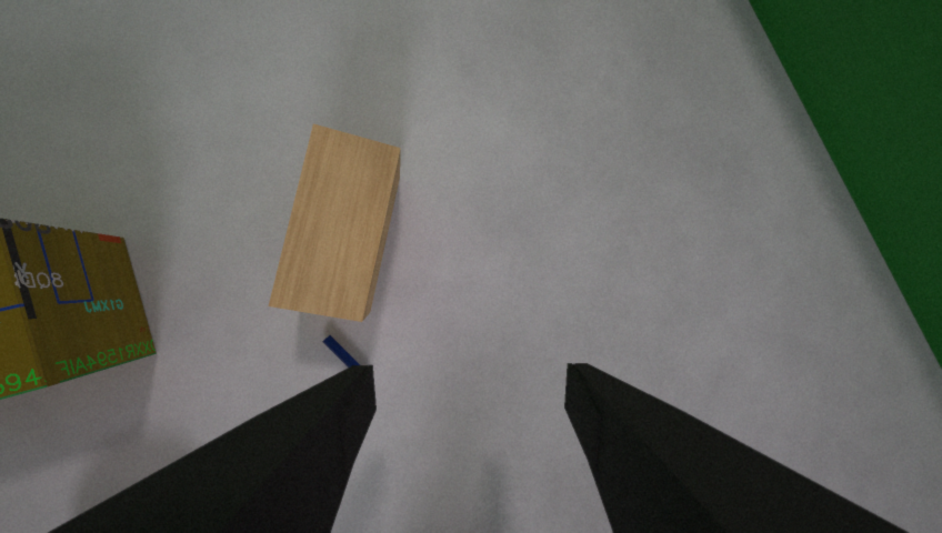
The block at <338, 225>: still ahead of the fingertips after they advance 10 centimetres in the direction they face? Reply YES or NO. NO
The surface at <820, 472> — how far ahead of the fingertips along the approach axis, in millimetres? 127 millimetres
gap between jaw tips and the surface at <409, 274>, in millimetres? 109 millimetres
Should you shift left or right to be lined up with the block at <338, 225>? left
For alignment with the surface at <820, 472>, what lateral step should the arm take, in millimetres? right: 286 millimetres
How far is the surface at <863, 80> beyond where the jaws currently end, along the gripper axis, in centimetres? 17.3 centimetres
